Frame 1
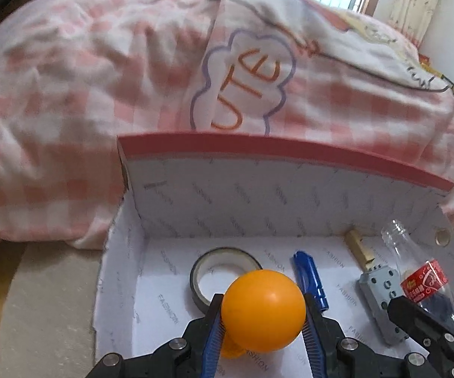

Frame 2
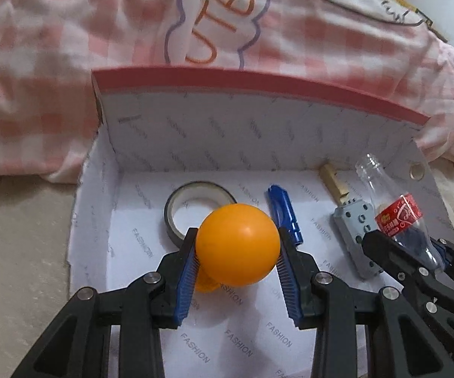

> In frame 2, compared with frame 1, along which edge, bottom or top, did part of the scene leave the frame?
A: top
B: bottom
A
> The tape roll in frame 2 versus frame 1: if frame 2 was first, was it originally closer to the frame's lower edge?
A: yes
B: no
B
